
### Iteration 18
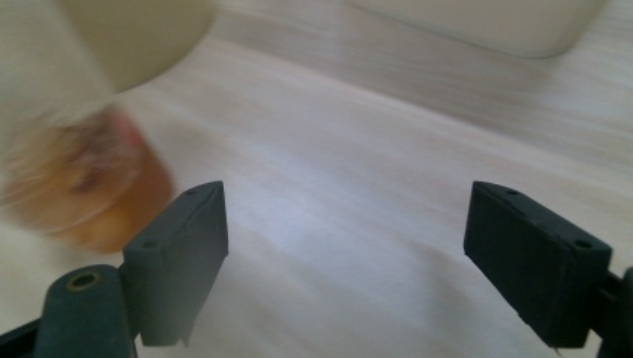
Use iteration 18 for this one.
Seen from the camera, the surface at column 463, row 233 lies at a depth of 0.144 m.

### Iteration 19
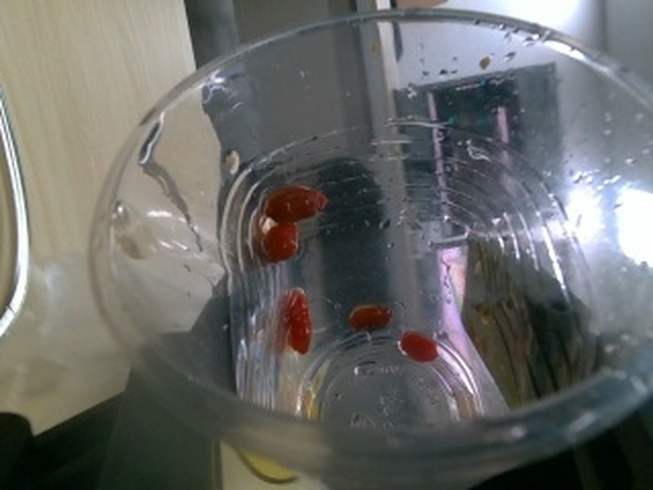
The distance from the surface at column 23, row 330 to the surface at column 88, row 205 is 0.106 m.
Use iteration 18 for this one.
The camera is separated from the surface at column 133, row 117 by 0.204 m.
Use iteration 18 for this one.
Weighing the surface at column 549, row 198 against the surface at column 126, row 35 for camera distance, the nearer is the surface at column 549, row 198.
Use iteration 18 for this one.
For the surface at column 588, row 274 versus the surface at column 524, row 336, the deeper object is the surface at column 524, row 336.
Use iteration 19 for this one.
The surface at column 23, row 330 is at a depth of 0.296 m.
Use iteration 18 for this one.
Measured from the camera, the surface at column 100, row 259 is 0.155 m away.
